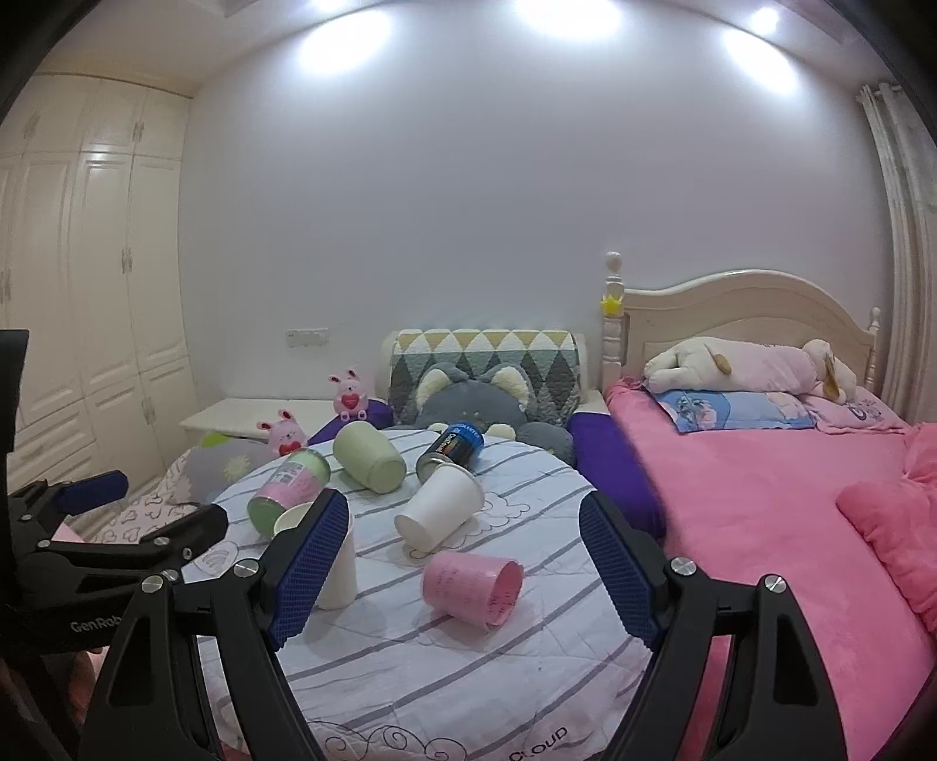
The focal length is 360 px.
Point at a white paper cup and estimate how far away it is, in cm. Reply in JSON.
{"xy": [450, 495], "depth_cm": 37.0}
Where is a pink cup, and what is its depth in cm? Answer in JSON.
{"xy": [473, 588], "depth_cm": 24.8}
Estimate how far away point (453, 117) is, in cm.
105.2
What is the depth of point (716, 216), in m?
0.99
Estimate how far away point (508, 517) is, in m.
0.41
